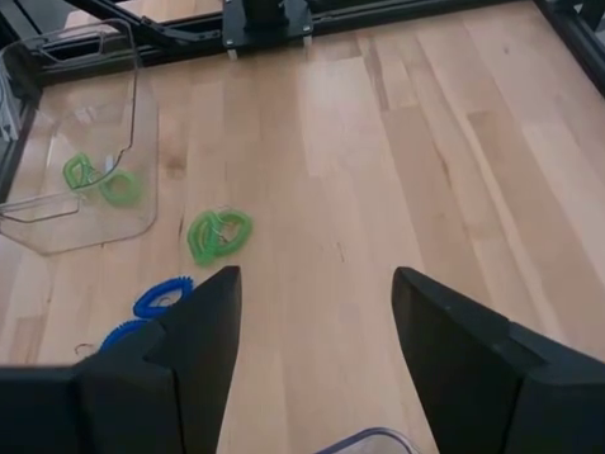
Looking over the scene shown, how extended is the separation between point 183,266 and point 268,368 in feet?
0.45

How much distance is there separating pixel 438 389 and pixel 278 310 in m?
0.30

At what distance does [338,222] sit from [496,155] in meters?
0.19

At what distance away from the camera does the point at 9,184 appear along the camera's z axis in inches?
19.89

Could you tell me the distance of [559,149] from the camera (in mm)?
444

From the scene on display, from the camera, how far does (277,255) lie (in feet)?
1.34

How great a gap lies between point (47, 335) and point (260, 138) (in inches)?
12.27

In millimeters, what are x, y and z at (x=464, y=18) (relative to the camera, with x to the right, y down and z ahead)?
(222, -286, 576)

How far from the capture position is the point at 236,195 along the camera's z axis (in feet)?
1.49

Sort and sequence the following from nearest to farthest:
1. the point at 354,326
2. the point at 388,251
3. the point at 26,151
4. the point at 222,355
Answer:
the point at 222,355
the point at 354,326
the point at 388,251
the point at 26,151

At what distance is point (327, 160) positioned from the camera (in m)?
0.47

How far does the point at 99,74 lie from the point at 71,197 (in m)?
0.32

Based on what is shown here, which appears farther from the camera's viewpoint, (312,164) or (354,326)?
(312,164)

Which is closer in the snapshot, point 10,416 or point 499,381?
point 10,416

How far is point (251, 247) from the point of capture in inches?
16.45

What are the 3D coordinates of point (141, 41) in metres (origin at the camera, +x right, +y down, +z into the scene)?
(-0.234, -0.270, 0.582)

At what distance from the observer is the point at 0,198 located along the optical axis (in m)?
0.49

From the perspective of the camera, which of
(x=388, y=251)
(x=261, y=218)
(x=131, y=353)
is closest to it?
(x=131, y=353)

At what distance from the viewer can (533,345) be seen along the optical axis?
6.8 cm

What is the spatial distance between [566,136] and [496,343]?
0.47m

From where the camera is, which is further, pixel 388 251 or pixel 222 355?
pixel 388 251

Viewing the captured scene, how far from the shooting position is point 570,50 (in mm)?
520

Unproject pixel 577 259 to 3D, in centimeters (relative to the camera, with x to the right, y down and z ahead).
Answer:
(24.4, 2.9, 37.9)
